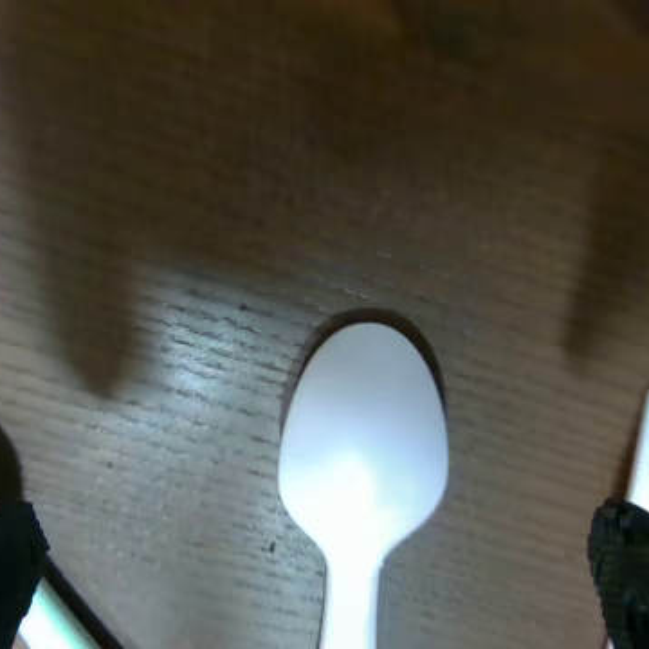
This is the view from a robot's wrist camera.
gap fingertips the spoon at column 363, row 476: 0.023m
